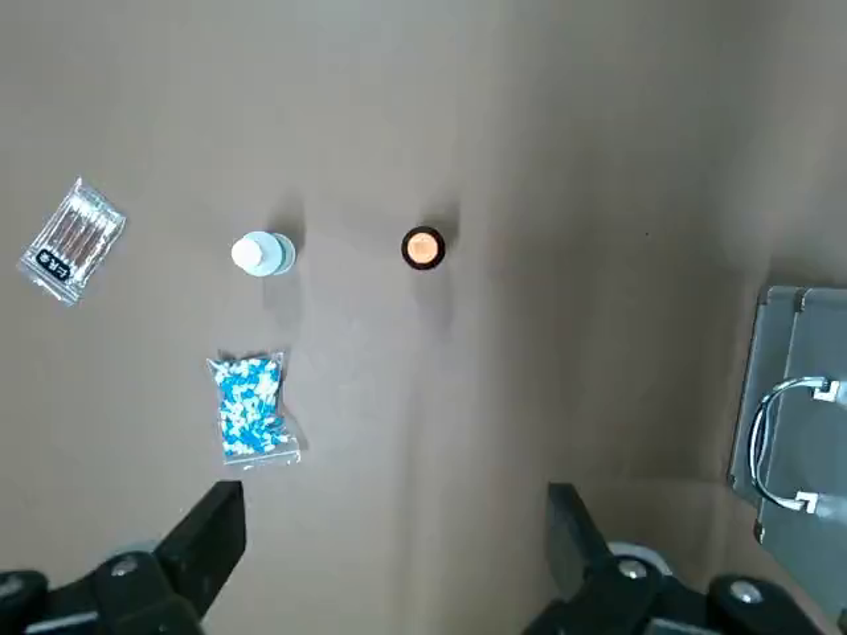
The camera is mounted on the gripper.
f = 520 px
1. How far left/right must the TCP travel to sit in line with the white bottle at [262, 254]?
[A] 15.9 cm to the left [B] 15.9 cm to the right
A
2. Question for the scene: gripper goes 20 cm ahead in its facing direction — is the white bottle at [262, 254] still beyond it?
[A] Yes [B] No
A
